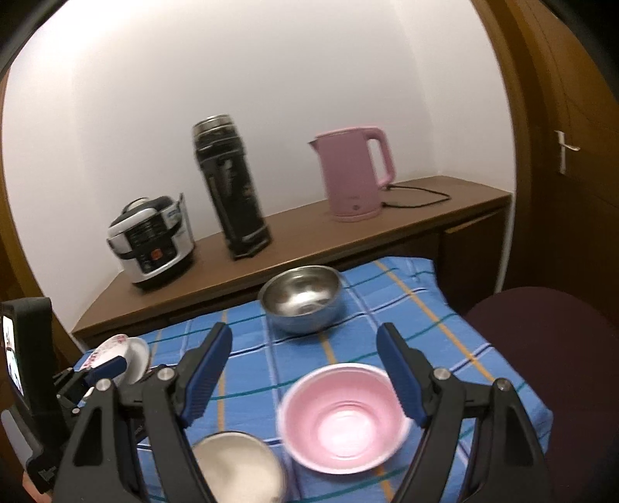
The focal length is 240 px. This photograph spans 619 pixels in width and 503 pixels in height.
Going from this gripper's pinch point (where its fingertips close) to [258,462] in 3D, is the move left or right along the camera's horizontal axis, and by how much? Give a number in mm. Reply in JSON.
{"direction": "left", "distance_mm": 45}

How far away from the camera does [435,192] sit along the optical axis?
2.084ft

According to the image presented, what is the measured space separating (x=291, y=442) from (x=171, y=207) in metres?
0.56

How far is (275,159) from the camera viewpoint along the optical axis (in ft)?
2.44

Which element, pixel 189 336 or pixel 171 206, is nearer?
pixel 189 336

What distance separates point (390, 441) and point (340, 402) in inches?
3.19

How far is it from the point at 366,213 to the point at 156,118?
0.76m

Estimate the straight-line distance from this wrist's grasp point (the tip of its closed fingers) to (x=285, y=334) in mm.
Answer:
235

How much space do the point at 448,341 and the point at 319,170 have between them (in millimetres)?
700

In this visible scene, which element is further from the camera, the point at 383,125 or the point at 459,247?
the point at 383,125

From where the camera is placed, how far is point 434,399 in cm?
6.1

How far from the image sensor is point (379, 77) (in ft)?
2.15

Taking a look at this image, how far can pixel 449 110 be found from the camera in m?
0.63

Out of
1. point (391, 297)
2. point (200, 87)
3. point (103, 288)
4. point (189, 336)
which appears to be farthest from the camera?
point (103, 288)

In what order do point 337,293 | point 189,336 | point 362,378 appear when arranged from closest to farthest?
point 362,378
point 337,293
point 189,336

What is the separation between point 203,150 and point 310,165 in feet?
1.45

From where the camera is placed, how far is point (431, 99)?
688mm

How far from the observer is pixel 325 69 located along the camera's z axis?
0.62 metres

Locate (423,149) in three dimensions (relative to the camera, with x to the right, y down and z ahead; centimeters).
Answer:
(50.4, -47.9, 80.9)

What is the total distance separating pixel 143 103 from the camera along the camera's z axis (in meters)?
0.55

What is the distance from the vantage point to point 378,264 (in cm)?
45.9

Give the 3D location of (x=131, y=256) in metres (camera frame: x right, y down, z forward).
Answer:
(-0.398, -0.018, 0.447)

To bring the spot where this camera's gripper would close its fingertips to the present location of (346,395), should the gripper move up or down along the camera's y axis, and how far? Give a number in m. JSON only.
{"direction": "down", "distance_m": 0.104}

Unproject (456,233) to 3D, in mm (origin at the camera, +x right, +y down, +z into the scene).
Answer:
(389, -76, 501)

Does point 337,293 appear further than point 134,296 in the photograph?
No

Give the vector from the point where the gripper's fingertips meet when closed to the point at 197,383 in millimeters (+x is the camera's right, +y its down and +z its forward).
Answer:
(-39, 6, -58)

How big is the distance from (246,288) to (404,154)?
78.8 centimetres
